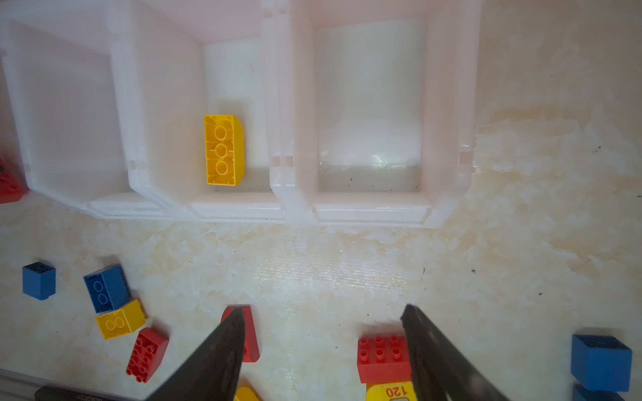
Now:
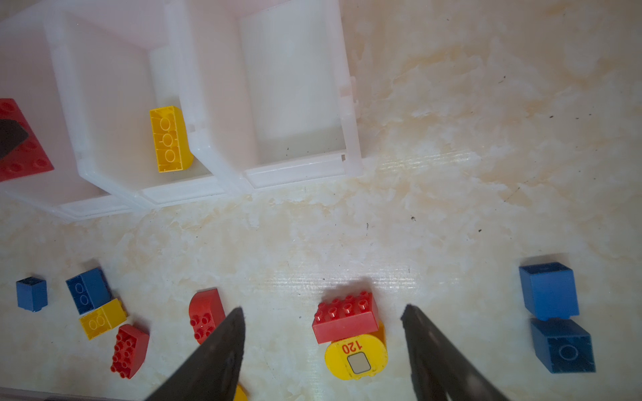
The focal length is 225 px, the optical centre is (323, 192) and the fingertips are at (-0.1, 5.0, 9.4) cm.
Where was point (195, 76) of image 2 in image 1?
[289, 106]
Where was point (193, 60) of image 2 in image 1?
[290, 88]
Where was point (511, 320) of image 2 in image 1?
[554, 382]
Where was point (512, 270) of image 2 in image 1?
[565, 336]
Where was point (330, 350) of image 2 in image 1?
[373, 390]
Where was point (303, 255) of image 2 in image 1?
[349, 288]
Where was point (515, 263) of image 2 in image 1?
[570, 331]
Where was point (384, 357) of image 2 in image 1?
out of view
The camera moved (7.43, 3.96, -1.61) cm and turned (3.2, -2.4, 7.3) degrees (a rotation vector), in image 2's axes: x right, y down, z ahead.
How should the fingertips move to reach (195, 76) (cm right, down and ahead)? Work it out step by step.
Match in image 1: (289, 106)
Lens distortion: small
Without the rotation = (289, 106) rotated by (-3.2, 2.4, -7.3) degrees = (290, 125)
Shift in x = 290 - 195 = 95 px
Pixels from centre = 290 - 323 = -33 px
Depth = (focal length · move right - pixels from centre · move ahead) / shift = (225 · 7.43 - (-33) · (-1.61)) / 95 = (1671.75 - 53.13) / 95 = 1618.62 / 95 = 17.0 cm
Right of the camera ≈ -9.7 cm
Down from the camera ≈ -8.2 cm
Offset = (right, down, depth) - fingertips = (-9.7, -8.2, 17.0) - (-0.1, 5.0, 9.4) = (-9.6, -13.2, 7.6) cm
If I closed now, would that point be between the fingertips? no
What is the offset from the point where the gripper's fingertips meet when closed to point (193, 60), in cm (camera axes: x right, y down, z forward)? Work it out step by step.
Match in image 1: (290, 88)
Lens distortion: small
Without the rotation = (290, 88) rotated by (-3.2, 2.4, -7.3) degrees = (288, 108)
Shift in x = 288 - 193 = 95 px
Pixels from centre = 288 - 323 = -35 px
Depth = (focal length · move right - pixels from centre · move ahead) / shift = (225 · 7.43 - (-35) · (-1.61)) / 95 = (1671.75 - 56.35) / 95 = 1615.4 / 95 = 17.0 cm
Right of the camera ≈ -9.9 cm
Down from the camera ≈ -9.4 cm
Offset = (right, down, depth) - fingertips = (-9.9, -9.4, 17.0) - (-0.1, 5.0, 9.4) = (-9.8, -14.4, 7.6) cm
If I closed now, would that point be between the fingertips? no
